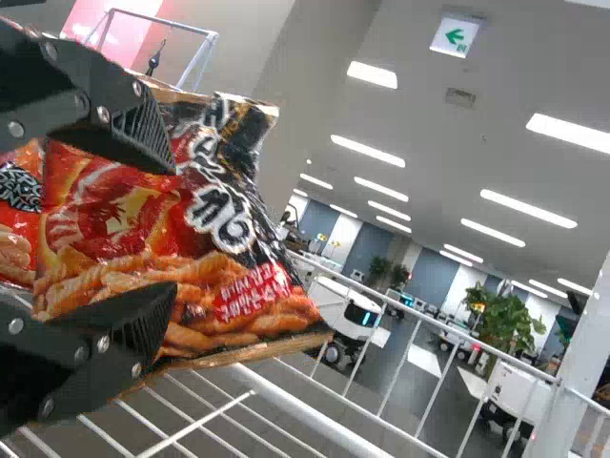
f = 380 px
Can you see whether pixel x=347, y=32 or pixel x=254, y=39 is farther from the camera?
Answer:
Pixel x=347, y=32.
Can you see whether pixel x=351, y=31 or pixel x=198, y=24 is farther from the camera?
Answer:
Pixel x=351, y=31.
Can you see whether pixel x=584, y=24 or pixel x=577, y=390 is farther from the camera?
Answer:
Pixel x=584, y=24.
From where this photo was taken, how far away is pixel x=375, y=305?
Answer:
3.58 meters.
Now find how far pixel x=351, y=31 is from pixel x=198, y=24.
Answer:
0.85 meters.
how far is pixel x=577, y=390 from pixel x=584, y=24 in real life
Answer:
2.45 meters.
